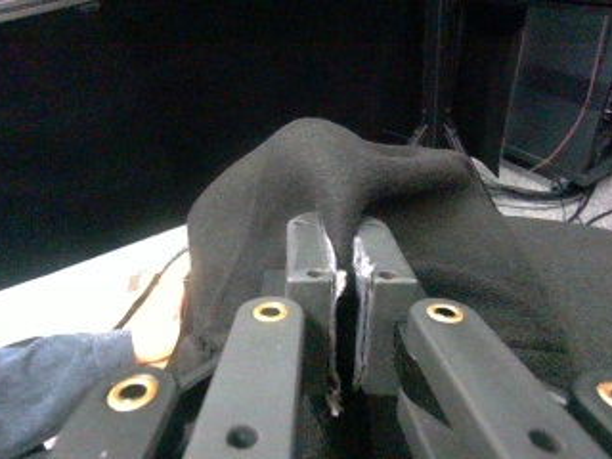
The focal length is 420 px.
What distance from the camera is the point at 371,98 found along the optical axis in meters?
1.57

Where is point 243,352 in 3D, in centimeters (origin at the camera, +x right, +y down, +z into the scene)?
(-0.9, 1.9, 6.2)

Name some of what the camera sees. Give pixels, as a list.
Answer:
- black hat (421, 201)

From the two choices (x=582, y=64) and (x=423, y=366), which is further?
(x=582, y=64)

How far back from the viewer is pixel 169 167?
1.41 metres

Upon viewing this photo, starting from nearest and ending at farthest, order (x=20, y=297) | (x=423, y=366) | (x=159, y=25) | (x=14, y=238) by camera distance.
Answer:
(x=423, y=366) < (x=159, y=25) < (x=14, y=238) < (x=20, y=297)

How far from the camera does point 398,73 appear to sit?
155.5cm

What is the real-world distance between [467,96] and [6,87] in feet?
4.71

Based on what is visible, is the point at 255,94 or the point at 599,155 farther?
the point at 599,155

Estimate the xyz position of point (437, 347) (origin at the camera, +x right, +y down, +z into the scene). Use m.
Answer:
(0.020, 0.018, 0.065)

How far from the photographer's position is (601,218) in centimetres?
152.2

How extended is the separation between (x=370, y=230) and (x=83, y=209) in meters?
1.48

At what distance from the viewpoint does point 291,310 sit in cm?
7.3

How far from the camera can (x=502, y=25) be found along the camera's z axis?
1.24 m

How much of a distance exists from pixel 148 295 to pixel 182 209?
0.98m

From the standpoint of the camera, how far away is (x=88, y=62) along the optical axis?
1.12 metres

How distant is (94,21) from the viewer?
1076 mm

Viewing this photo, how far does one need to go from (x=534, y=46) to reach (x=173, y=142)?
1.27m
